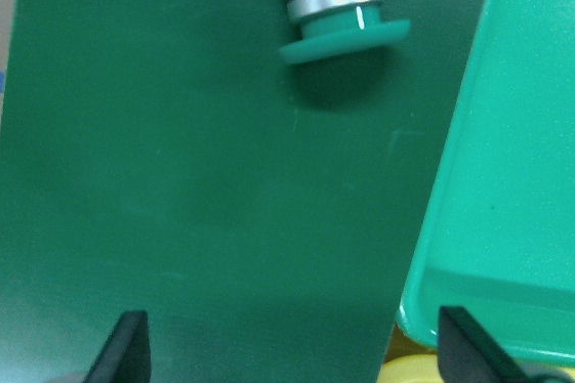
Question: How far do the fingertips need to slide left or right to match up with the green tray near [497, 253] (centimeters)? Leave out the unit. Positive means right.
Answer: 11.4

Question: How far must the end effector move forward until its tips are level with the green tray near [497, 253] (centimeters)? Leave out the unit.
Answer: 8.7

